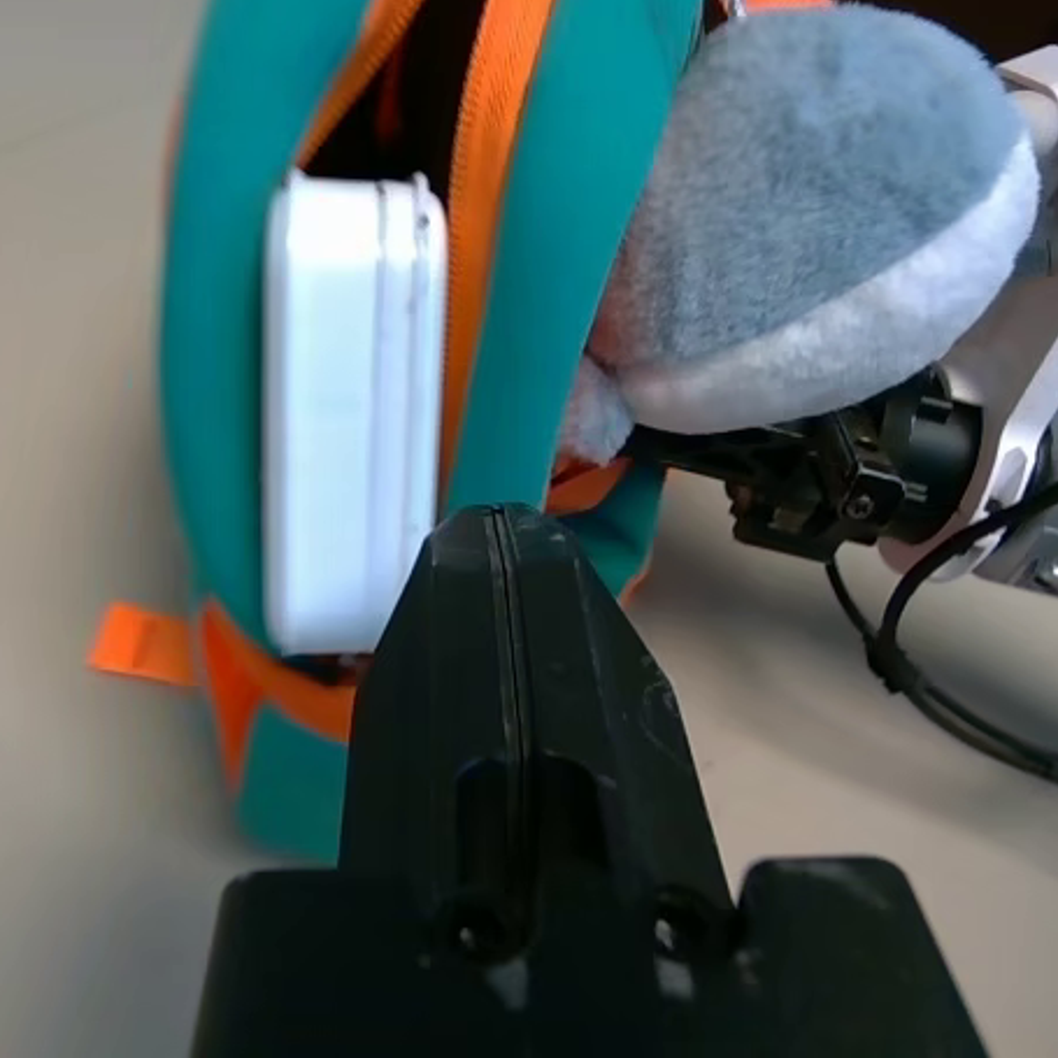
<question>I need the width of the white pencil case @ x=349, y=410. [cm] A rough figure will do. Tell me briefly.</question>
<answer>3 cm</answer>
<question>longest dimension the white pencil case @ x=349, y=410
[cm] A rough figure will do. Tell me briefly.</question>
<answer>Roughly 8 cm.</answer>
